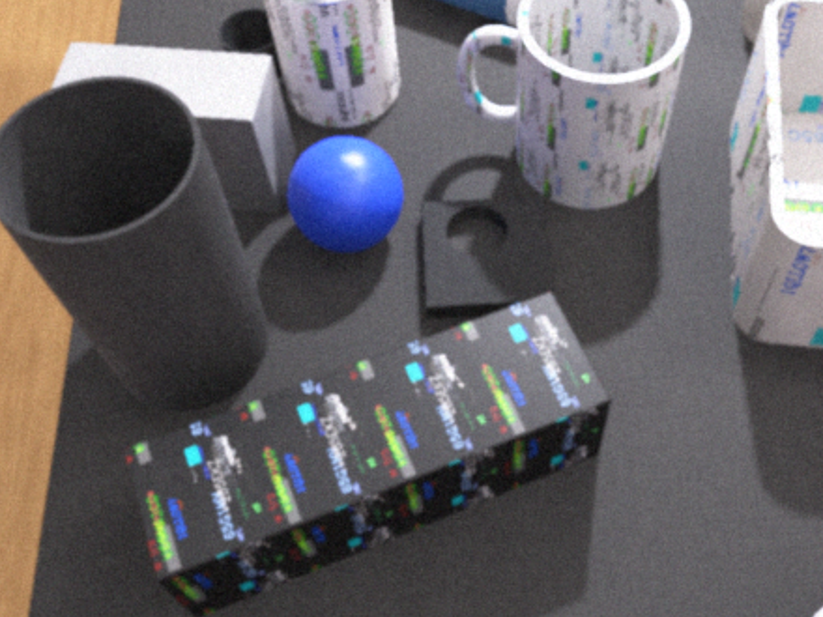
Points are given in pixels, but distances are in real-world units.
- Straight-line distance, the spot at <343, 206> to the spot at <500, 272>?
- 9.8 cm.
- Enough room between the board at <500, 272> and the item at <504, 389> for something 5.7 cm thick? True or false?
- False.
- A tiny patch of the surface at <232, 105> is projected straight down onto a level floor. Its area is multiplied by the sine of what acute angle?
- 90 degrees.
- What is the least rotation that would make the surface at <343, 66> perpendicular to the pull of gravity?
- 90 degrees.
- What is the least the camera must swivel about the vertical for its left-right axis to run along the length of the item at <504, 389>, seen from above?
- 21 degrees.
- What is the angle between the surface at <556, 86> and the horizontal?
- 90 degrees.
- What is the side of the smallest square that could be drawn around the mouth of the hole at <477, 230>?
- 3.7 cm.
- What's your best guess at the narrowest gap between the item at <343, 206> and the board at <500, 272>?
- 1.5 cm.
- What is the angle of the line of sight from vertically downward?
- 32 degrees.
